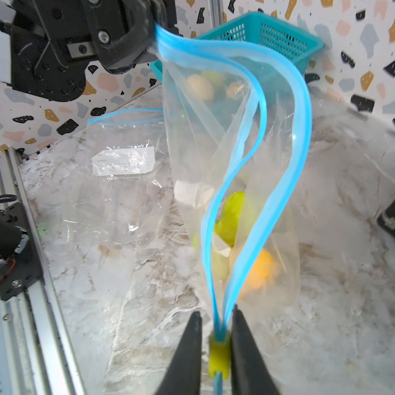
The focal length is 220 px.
How far are you from the yellow slider at (x=217, y=355)? Measure from the fingertips. Reply in plain English.
Answer: Right now, the yellow slider at (x=217, y=355) is 12 mm from the gripper tips.
